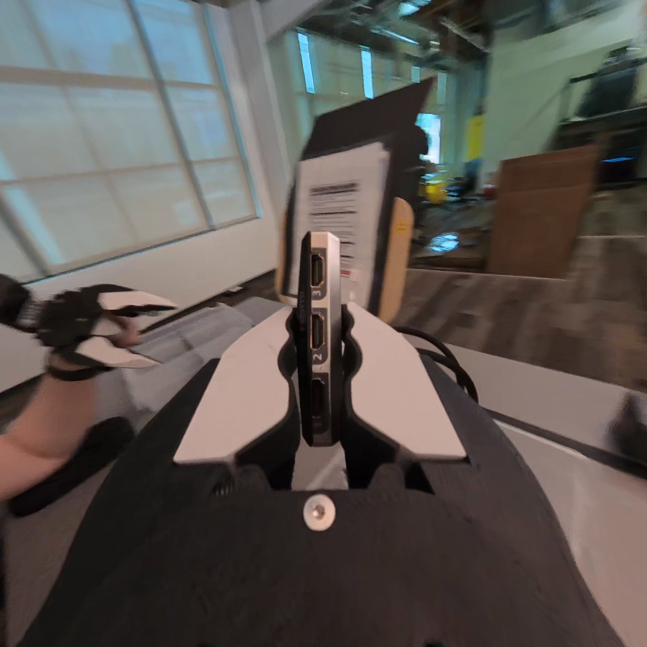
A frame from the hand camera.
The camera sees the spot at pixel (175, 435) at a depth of 0.07 meters.
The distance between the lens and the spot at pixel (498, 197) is 2.26 meters.
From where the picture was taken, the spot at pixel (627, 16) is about 3.74 meters away.
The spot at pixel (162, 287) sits 2.87 meters from the camera.
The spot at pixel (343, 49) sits 4.14 meters from the camera.
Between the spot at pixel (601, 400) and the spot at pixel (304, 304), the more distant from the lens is the spot at pixel (601, 400).
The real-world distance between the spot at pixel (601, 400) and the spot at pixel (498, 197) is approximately 2.39 meters.
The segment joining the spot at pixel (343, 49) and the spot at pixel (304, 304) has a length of 5.81 meters.
